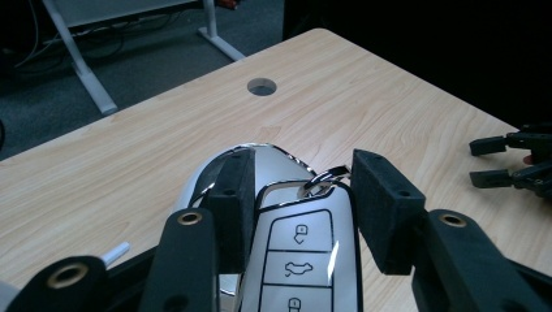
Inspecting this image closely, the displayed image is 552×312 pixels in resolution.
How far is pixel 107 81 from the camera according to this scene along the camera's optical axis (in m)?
1.451

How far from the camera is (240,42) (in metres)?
1.812

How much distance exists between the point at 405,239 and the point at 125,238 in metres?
0.297

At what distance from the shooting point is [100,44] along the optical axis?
1.654 meters

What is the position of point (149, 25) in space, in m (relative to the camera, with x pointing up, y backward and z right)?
(0.864, -1.848, -0.837)

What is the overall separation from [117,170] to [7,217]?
113 mm

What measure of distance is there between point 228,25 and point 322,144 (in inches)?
71.72

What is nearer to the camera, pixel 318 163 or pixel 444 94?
pixel 318 163

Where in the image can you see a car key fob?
(300,259)

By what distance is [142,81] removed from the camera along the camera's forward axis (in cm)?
147.6

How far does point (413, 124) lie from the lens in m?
0.442

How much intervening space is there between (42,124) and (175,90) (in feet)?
3.799

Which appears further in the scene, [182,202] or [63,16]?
[63,16]

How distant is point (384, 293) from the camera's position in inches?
10.94

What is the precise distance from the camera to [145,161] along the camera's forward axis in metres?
0.357

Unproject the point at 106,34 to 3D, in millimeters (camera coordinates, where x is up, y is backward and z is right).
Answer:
(755, -1733, -1052)

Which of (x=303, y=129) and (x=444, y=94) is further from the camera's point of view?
(x=444, y=94)

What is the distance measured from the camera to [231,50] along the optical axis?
5.527ft
